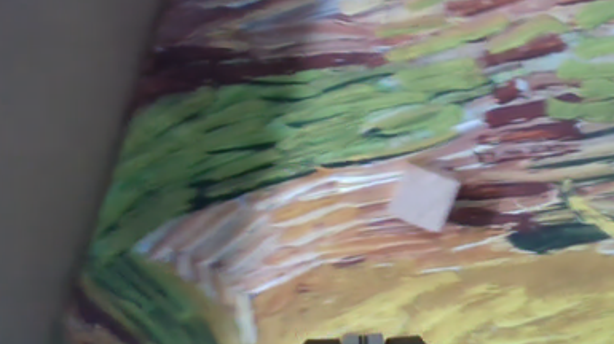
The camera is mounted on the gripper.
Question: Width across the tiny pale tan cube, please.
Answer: I'd put it at 3.1 cm.

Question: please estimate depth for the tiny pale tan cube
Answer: It's 38.4 cm away.

